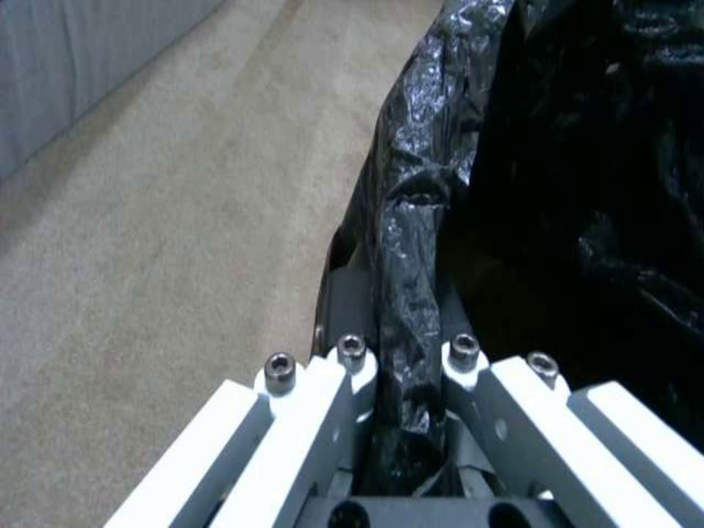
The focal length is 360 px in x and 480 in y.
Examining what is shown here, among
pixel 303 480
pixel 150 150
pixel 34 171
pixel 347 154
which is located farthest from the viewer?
pixel 347 154

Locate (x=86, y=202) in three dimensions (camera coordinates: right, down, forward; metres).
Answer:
(-0.390, -0.068, 0.519)

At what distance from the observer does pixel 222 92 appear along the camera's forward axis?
75.5 centimetres

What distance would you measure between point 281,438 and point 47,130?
0.65 meters

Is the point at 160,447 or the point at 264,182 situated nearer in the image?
the point at 160,447

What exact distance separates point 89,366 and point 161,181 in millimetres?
254

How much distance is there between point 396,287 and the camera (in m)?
0.09

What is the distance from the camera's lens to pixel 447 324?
0.320ft

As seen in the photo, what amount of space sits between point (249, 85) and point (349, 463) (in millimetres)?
820

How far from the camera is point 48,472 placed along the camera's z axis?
1.184 ft

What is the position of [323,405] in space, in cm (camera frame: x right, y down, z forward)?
(-0.6, 2.2, 7.5)

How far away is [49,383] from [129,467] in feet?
0.38

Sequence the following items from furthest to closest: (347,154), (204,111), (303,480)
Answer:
1. (347,154)
2. (204,111)
3. (303,480)

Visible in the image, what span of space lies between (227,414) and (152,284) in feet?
1.61

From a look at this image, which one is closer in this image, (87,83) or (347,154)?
(87,83)

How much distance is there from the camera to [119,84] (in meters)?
0.64

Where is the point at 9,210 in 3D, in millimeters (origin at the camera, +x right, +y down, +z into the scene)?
(-457, -54, 473)

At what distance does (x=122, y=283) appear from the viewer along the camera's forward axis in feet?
1.58

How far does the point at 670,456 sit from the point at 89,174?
0.68m

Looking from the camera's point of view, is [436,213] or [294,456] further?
[436,213]

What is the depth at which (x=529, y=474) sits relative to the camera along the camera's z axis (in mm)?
68

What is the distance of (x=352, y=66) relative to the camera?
102.3 cm

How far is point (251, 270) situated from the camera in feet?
1.87
